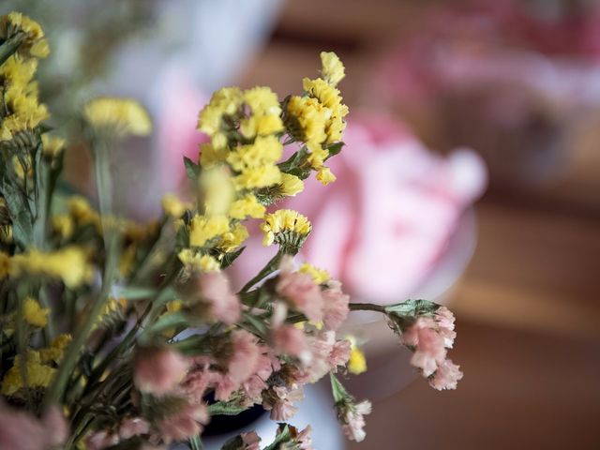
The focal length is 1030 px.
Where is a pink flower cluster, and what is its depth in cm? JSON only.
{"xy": [434, 349], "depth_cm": 30.1}
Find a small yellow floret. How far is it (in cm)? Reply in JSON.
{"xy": [54, 265], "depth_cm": 26.2}
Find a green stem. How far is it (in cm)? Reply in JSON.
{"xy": [107, 280], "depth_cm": 29.4}
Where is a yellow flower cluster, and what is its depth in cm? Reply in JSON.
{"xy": [320, 114], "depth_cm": 30.6}
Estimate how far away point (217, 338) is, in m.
0.301
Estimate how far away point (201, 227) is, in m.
0.300
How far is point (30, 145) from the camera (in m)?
0.324
